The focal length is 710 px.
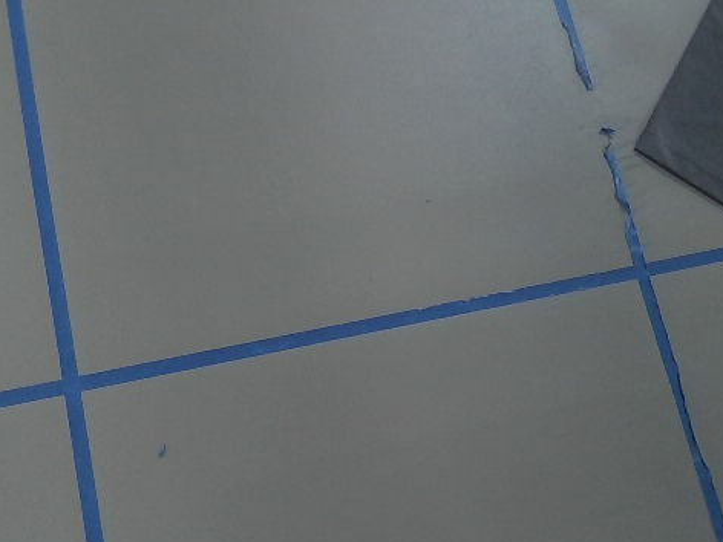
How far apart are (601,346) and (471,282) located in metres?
0.103

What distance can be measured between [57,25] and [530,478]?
0.455 meters

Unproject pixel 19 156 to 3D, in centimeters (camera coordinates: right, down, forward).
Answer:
(-23.1, -7.7, 47.9)

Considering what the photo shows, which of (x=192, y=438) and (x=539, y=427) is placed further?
(x=539, y=427)

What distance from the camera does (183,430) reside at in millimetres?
450

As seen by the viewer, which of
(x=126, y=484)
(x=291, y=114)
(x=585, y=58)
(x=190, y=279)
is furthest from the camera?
(x=585, y=58)

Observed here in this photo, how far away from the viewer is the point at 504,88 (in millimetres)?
546

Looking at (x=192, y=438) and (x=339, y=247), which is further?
(x=339, y=247)

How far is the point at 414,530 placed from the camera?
45.5 cm

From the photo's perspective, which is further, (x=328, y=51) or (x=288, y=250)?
(x=328, y=51)

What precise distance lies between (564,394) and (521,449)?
0.050 metres

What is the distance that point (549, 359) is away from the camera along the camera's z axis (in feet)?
1.632

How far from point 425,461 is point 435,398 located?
42mm

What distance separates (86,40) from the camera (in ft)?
1.664

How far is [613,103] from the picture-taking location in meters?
0.556

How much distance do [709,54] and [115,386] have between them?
514 mm

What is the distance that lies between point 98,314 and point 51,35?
0.670 feet

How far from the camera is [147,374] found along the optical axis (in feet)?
1.495

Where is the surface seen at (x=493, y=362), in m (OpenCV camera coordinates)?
(0.091, 0.063, 0.491)

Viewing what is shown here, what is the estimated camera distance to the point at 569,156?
0.539m

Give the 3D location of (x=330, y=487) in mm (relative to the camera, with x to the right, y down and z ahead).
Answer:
(-20, 140, 454)

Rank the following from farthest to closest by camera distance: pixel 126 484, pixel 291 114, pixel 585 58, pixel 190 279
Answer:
pixel 585 58 → pixel 291 114 → pixel 190 279 → pixel 126 484

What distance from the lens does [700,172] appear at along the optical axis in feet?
1.806
